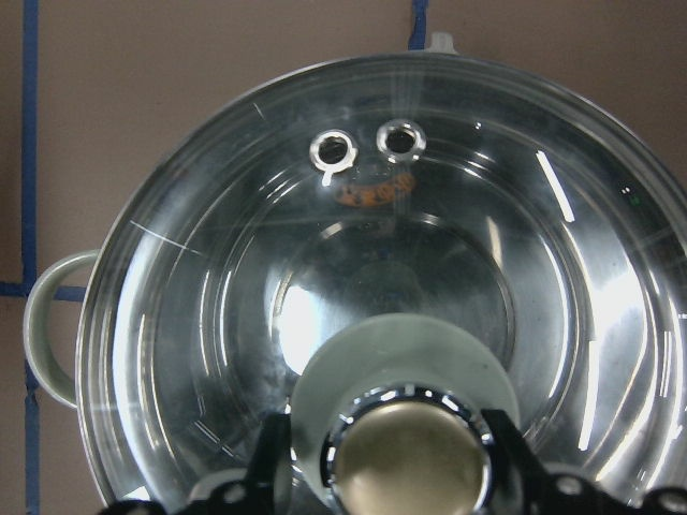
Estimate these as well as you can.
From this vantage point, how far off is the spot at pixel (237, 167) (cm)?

around 21.0 cm

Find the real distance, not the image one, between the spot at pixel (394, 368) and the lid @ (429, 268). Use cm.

around 11.2 cm

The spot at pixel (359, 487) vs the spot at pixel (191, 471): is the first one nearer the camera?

yes

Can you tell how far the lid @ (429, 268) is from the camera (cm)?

around 25.2 cm

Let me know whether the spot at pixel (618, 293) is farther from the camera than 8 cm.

yes

